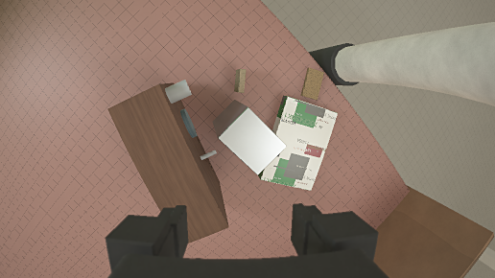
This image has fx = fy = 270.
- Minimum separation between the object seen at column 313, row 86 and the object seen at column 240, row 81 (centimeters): 12.5
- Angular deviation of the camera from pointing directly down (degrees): 16
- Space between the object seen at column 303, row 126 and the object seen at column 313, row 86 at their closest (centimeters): 1.1
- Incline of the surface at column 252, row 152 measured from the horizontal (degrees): 0
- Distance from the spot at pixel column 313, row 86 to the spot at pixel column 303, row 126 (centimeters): 8.3
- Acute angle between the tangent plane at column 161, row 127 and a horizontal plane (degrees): 0
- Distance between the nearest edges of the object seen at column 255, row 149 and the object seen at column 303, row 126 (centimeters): 1.9
